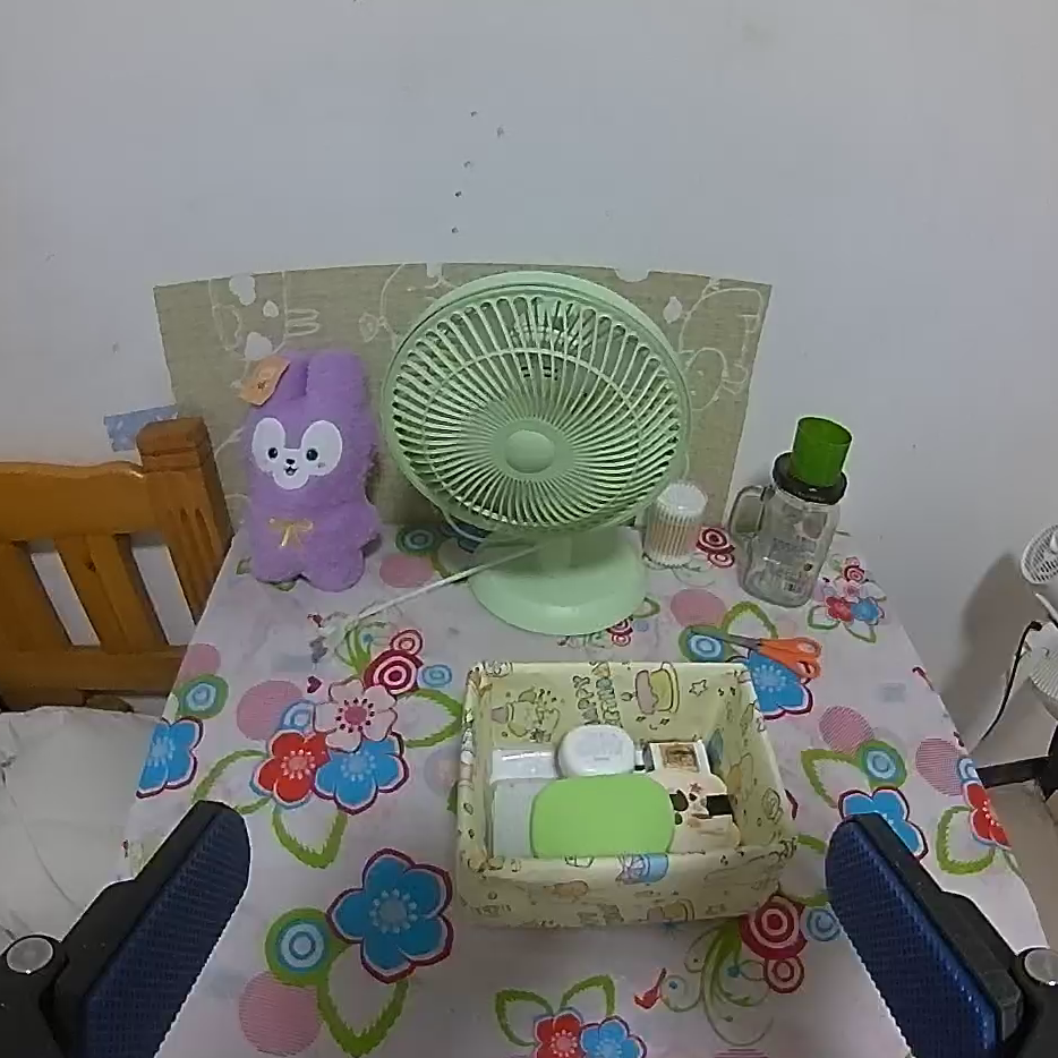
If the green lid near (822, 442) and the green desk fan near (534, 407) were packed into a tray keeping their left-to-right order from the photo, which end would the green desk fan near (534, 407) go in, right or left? left
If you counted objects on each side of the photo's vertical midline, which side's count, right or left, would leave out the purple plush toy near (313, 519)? right
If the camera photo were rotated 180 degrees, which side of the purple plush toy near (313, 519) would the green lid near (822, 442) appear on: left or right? left
